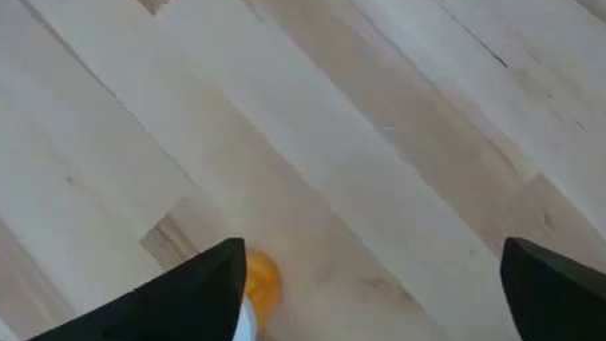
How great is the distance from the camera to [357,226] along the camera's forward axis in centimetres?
21.5

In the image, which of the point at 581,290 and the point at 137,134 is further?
the point at 137,134

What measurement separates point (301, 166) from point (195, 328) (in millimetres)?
146

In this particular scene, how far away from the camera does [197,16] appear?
0.23 m

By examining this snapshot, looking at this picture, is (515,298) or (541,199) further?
(541,199)

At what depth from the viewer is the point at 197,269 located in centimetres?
8.5

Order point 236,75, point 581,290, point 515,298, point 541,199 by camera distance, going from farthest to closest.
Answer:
point 236,75
point 541,199
point 515,298
point 581,290

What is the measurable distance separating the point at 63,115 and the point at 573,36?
26.1 centimetres

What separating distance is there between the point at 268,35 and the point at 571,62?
14.7cm

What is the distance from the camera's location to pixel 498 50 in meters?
0.20

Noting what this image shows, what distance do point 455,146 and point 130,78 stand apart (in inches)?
6.69

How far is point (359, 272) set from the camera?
0.21 metres

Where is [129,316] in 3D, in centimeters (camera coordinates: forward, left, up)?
(6.6, 2.6, -2.2)

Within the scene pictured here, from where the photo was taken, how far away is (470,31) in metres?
0.20

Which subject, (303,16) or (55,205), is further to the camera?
(55,205)

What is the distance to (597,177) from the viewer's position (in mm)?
194

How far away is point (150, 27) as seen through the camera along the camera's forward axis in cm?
23.1

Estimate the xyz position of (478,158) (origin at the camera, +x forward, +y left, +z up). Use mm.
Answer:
(204, -85, 6)

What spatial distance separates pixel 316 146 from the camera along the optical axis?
0.713 feet

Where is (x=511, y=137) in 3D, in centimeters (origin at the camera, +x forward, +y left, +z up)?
(20.1, -10.0, 1.6)

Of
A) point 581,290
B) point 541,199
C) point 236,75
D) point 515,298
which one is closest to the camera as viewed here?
point 581,290

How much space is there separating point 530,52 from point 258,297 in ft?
0.56

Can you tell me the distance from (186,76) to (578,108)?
0.19 m
